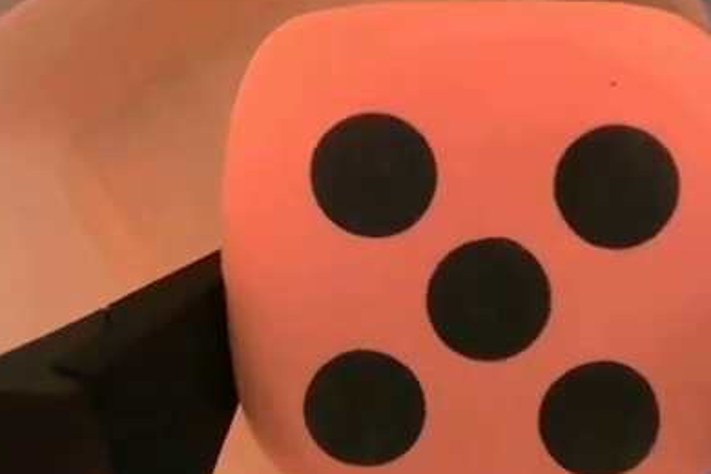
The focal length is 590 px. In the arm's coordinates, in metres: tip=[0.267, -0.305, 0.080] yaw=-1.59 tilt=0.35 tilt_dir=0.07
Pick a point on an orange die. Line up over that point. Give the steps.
Orange die: pixel (494, 237)
Going straight down, the gripper lands at: (478, 258)
Gap right in the picture ≈ 0.000 m
Gap up in the picture ≈ 0.009 m
Picture right, in the arm's axes = (cos(yaw), sin(yaw)) = (cos(-1.59), sin(-1.59)) = (-0.019, -1.000)
Picture up, in the arm's axes = (-sin(yaw), cos(yaw)) = (1.000, -0.019)
Move = gap right × picture right + gap up × picture up = 0.000 × (-0.019, -1.000) + 0.009 × (1.000, -0.019) = (0.009, 0.000) m
Goal = tip + move = (0.267, -0.305) + (0.009, 0.000) = (0.276, -0.305) m
Length of the move = √(0.009² + 0.000²) = 0.009 m
Lined up before the move (within 0.02 m)? 0.009 < 0.02, so yes
